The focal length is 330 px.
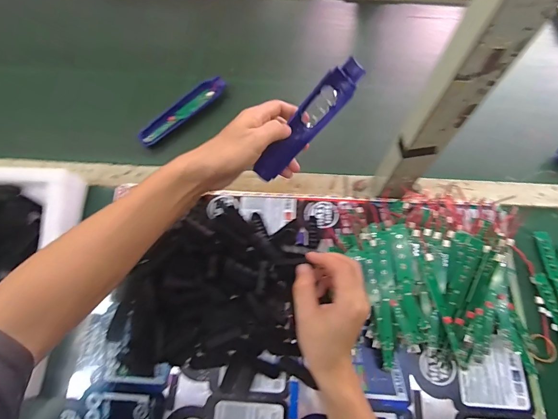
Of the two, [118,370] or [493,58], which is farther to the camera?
[118,370]

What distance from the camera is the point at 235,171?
35.6 centimetres

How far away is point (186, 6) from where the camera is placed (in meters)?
0.756

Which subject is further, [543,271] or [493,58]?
[543,271]

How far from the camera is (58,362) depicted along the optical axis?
0.426 m

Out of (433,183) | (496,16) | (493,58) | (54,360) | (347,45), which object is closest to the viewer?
(496,16)

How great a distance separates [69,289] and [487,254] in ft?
1.474

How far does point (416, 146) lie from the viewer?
366 millimetres

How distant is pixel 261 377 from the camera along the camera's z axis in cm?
40.0

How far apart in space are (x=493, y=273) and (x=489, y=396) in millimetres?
147

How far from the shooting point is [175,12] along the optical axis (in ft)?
2.549

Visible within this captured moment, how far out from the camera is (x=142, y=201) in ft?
1.050

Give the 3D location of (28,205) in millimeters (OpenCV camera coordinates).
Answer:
(-342, -5, 462)

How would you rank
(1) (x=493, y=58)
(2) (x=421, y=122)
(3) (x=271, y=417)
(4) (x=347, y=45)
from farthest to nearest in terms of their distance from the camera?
(4) (x=347, y=45), (3) (x=271, y=417), (2) (x=421, y=122), (1) (x=493, y=58)

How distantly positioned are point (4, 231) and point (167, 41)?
57.8 centimetres

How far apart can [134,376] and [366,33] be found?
753 mm

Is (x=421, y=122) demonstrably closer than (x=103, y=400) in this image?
Yes

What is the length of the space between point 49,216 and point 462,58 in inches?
19.89

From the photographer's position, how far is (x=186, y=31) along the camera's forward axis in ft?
2.623

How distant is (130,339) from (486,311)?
1.456 ft

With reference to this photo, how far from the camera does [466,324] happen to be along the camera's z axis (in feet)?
1.307

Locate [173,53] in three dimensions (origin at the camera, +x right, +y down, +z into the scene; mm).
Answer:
(-247, -367, 802)

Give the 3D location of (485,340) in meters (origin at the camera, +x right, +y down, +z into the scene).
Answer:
(0.250, 0.158, 0.392)
